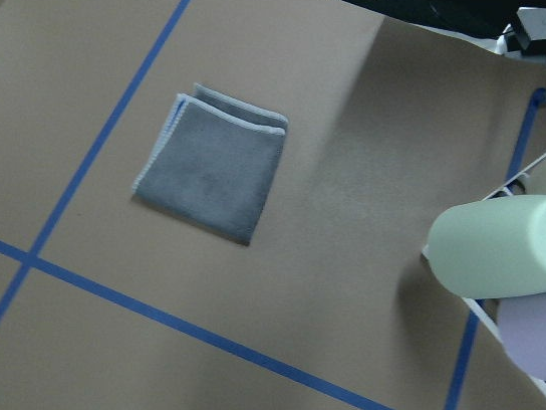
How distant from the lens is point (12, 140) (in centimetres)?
47.8

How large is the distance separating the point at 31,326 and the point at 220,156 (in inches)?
9.13

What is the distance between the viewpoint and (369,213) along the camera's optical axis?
0.452m

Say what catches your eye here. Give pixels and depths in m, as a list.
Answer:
- cloth (212, 162): 0.459 m
- cup rack (514, 347): 0.343 m

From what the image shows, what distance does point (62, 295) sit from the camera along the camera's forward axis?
42.6 cm

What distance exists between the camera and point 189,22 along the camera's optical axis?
0.526 meters

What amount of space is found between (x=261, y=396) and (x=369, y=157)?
0.824ft

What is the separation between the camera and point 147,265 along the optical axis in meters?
0.435

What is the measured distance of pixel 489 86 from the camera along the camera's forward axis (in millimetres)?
500

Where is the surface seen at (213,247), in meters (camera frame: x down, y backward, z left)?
(0.041, -0.441, 0.057)

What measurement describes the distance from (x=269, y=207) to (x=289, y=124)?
9.4 centimetres

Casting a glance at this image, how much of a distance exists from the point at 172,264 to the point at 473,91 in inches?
14.25

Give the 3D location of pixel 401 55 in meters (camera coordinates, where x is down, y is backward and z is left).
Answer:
(-0.164, -0.513, -0.142)

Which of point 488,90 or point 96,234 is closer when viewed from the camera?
point 96,234

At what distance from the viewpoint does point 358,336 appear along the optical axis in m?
0.414

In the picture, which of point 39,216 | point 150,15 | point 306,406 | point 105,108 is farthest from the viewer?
point 150,15

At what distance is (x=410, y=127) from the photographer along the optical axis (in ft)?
1.586
